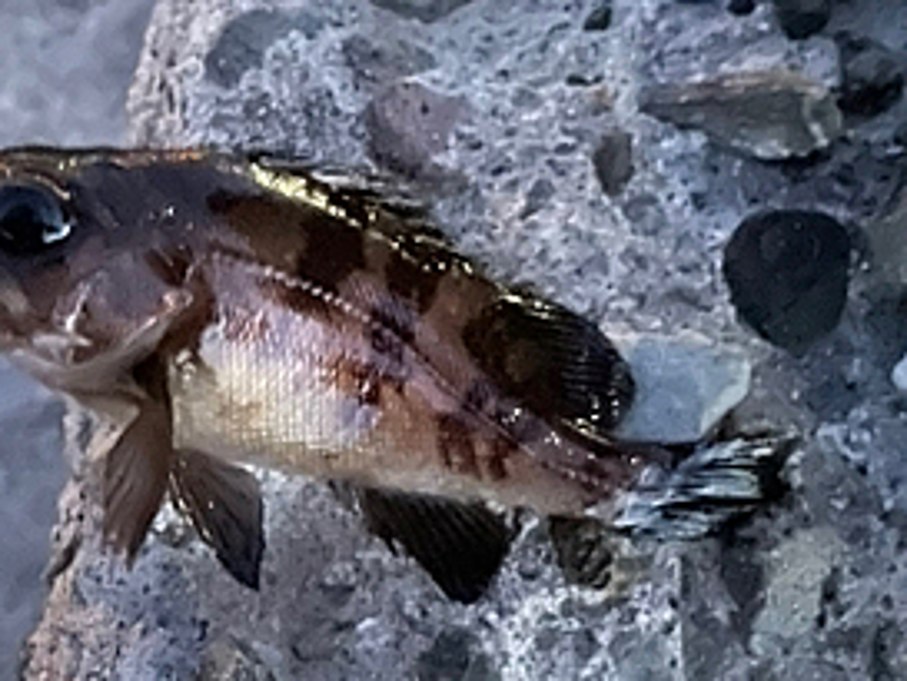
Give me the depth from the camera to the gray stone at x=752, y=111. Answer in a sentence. I'd estimate 0.442 meters.
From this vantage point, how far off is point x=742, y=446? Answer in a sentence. Its depth is about 0.424 meters.
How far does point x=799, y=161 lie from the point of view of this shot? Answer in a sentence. I'd say 0.442 meters.
